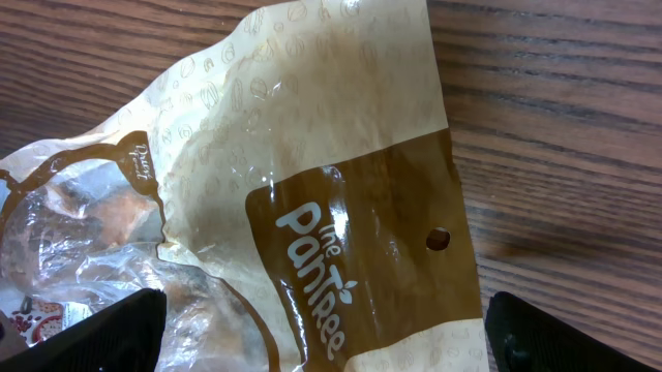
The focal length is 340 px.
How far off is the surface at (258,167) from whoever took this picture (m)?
0.090m.
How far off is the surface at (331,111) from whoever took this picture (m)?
0.088m.
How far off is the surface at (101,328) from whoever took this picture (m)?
0.070m.
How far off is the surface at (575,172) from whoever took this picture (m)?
0.094m.
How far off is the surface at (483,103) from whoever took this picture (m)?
0.096m.
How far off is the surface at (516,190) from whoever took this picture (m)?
0.101m.
